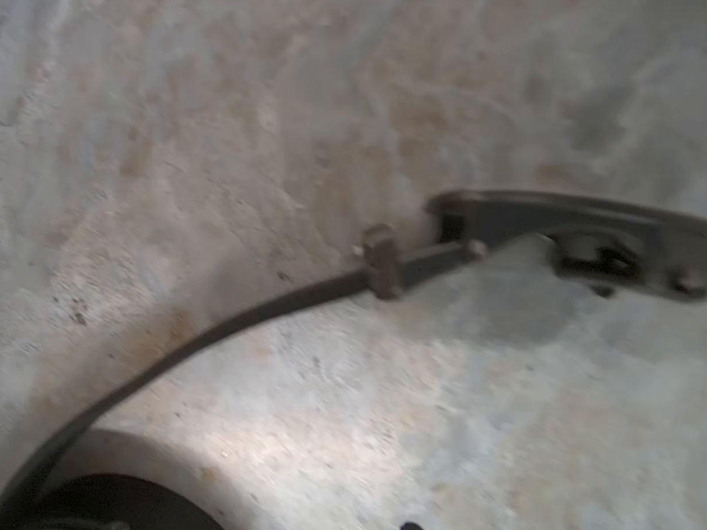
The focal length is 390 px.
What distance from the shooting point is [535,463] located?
160 millimetres

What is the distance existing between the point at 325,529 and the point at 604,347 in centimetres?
12.5

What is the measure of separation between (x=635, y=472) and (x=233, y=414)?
0.493ft

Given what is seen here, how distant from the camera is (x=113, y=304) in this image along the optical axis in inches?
5.87

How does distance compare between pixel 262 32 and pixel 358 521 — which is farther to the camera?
pixel 358 521

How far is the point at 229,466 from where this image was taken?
0.159 m

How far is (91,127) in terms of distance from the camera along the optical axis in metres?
0.141

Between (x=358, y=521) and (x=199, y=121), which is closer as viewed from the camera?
(x=199, y=121)

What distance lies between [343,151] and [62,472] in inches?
7.55

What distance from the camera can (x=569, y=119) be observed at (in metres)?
0.144

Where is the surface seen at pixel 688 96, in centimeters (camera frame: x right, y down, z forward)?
(9.2, -4.3, 14.5)

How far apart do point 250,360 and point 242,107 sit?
91mm

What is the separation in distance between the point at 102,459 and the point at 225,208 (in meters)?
0.128

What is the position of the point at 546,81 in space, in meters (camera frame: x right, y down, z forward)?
(0.055, -0.051, 0.143)

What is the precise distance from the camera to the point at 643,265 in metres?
0.128

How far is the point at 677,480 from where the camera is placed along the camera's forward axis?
0.529ft

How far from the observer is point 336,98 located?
0.467ft

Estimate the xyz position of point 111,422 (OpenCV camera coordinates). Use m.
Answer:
(-0.112, 0.068, 0.155)

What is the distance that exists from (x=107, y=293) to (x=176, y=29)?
9.9cm

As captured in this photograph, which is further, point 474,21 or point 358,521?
point 358,521

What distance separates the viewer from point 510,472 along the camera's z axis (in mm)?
160
